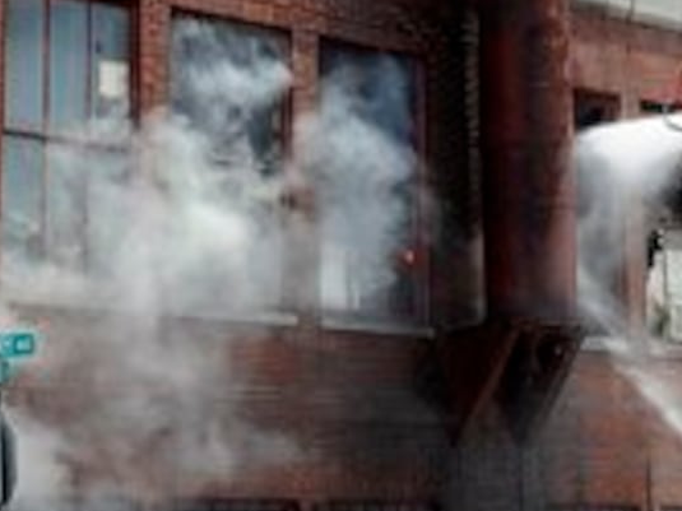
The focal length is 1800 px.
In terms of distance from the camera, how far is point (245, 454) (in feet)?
47.2

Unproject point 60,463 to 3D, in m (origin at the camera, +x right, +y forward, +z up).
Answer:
(-2.05, 13.33, -1.53)

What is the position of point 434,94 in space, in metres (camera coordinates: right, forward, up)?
(0.85, 16.41, 1.45)

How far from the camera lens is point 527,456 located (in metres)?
16.0

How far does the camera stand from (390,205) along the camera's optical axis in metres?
15.9

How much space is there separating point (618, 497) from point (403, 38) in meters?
4.69

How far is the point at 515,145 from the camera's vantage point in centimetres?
1543

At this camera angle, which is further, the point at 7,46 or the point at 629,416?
the point at 629,416

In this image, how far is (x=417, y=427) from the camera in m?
15.5

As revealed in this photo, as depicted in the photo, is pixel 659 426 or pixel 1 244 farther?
pixel 659 426

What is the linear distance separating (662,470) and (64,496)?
21.0ft

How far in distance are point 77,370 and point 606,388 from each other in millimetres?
5579

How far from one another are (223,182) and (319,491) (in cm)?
263

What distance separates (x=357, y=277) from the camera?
1560cm

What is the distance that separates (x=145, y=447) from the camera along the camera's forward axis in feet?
45.3

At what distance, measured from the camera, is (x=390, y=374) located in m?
15.4

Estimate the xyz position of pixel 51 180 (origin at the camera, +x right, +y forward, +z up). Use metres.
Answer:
(-2.21, 14.09, 0.57)

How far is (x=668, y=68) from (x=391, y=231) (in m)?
3.96

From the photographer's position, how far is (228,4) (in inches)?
598

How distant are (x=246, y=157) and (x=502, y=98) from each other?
2288 millimetres
